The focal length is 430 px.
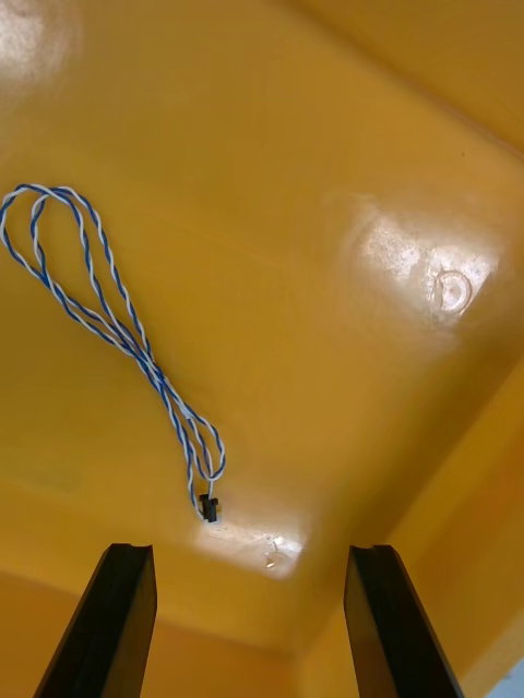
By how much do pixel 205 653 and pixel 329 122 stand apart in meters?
0.254

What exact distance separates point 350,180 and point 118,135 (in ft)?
0.273

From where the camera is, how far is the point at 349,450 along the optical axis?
197 mm

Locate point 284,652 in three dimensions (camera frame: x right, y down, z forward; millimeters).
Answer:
(18, 171, 240)

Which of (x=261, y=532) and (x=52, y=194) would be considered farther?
(x=261, y=532)

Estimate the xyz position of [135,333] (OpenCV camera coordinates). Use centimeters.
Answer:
(-4.6, -0.6, 17.0)

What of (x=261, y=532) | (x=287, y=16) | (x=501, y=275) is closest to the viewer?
(x=287, y=16)

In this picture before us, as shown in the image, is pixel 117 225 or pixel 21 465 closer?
pixel 117 225

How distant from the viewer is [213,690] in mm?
209

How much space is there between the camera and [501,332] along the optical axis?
182 millimetres

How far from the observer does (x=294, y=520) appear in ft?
0.682

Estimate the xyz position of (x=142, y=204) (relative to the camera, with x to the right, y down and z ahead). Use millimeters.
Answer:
(-40, -52, 154)

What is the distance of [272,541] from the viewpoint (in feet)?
0.694

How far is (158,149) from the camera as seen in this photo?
14.9 centimetres

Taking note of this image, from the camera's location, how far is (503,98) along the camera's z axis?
0.149m

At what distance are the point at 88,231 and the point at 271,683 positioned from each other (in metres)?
0.241

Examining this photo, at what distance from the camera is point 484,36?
142 millimetres

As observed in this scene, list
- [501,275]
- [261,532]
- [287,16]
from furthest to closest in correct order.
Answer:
[261,532], [501,275], [287,16]

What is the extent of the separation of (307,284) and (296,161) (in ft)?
0.146

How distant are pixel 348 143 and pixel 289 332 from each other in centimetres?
7.3

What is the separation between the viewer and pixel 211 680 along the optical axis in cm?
21.3

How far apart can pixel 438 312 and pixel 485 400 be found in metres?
0.050

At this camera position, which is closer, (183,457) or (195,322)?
(195,322)
